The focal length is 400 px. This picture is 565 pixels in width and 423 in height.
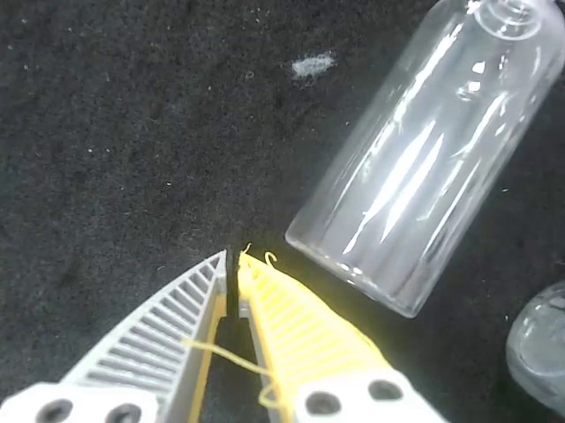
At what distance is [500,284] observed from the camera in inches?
5.54

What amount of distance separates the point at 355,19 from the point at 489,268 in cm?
9.8

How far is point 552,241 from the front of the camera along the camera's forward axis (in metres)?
0.143

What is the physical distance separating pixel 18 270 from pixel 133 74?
0.242ft

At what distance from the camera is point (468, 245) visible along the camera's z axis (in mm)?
141

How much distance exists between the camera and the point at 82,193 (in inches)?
5.17

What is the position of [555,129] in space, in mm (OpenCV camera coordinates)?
(103, -28, 145)

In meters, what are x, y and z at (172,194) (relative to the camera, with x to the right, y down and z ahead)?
(-0.033, -0.004, 0.134)

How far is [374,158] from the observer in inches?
5.42

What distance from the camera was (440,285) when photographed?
0.139m

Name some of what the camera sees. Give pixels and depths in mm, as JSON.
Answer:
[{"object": "nearby bottle", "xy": [414, 166], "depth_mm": 137}]

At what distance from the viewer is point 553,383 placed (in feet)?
0.429

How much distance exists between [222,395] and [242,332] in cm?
2.1

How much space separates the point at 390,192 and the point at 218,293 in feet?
0.220

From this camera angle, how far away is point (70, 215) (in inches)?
5.15
